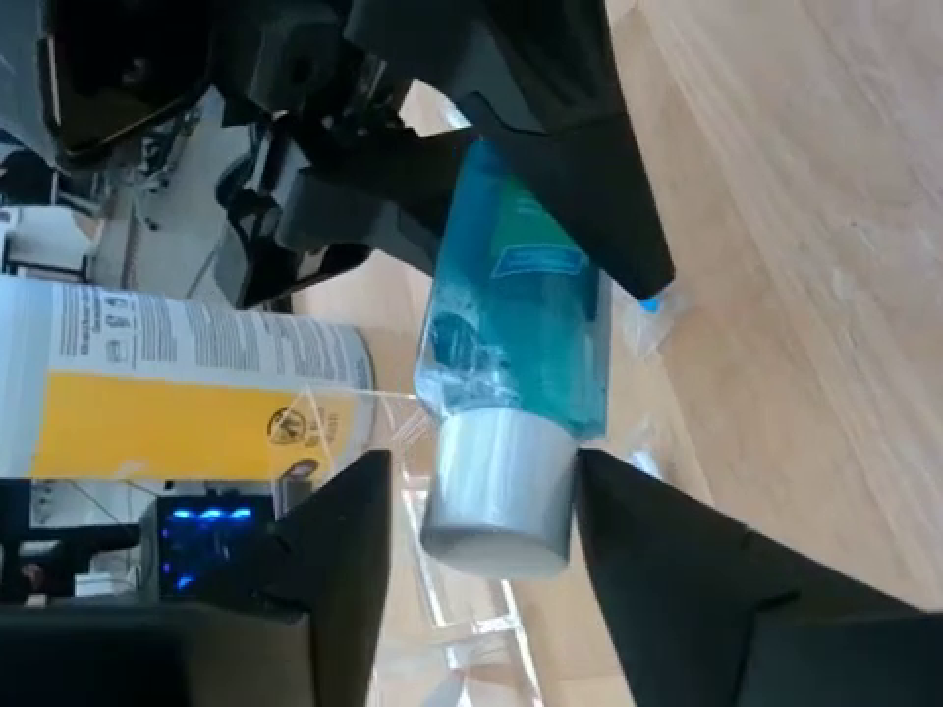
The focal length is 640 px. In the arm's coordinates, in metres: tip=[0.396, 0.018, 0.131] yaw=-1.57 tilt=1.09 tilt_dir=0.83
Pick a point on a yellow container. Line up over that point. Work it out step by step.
Yellow container: at (138, 385)
Spot straight below the gripper: (480, 470)
Error right in the image ≈ -0.254 m
Error up in the image ≈ 0.067 m
Image right, in the arm's axes = (cos(yaw), sin(yaw)) = (cos(-1.57), sin(-1.57)) = (0.001, -1.000)
Image up, in the arm's axes = (-sin(yaw), cos(yaw)) = (1.000, 0.001)
Move = error right × image right + error up × image up = -0.254 × (0.001, -1.000) + 0.067 × (1.000, 0.001) = (0.067, 0.254) m
New position = tip + move = (0.396, 0.018) + (0.067, 0.254) = (0.463, 0.272) m
Length of the move = √(0.067² + 0.254²) = 0.263 m
Lined up already (within 0.02 m)? 0.263 ≥ 0.02, so no
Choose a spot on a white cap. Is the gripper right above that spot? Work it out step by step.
White cap: at (501, 497)
Spot straight below the gripper: (480, 470)
Error right in the image ≈ 0.012 m
Error up in the image ≈ -0.006 m
Image right, in the arm's axes = (cos(yaw), sin(yaw)) = (cos(-1.57), sin(-1.57)) = (0.001, -1.000)
Image up, in the arm's axes = (-sin(yaw), cos(yaw)) = (1.000, 0.001)
Move = error right × image right + error up × image up = 0.012 × (0.001, -1.000) + (-0.006) × (1.000, 0.001) = (-0.006, -0.012) m
New position = tip + move = (0.396, 0.018) + (-0.006, -0.012) = (0.390, 0.006) m
Length of the move = √((-0.006)² + (-0.012)²) = 0.013 m
Lined up (within 0.02 m)? 0.013 < 0.02, so yes
